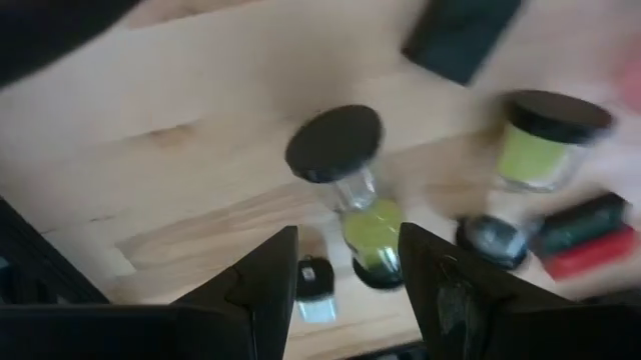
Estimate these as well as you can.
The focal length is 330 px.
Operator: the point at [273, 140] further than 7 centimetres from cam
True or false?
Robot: true
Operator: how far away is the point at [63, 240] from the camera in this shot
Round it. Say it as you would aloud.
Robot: eighteen centimetres
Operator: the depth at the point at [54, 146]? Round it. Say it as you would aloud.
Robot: fifteen centimetres
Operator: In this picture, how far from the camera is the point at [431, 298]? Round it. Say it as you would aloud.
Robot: eight centimetres
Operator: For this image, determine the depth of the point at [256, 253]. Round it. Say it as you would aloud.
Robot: eight centimetres
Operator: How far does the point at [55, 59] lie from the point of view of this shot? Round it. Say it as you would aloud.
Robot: thirteen centimetres
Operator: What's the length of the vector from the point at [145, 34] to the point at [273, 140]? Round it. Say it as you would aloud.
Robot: seven centimetres
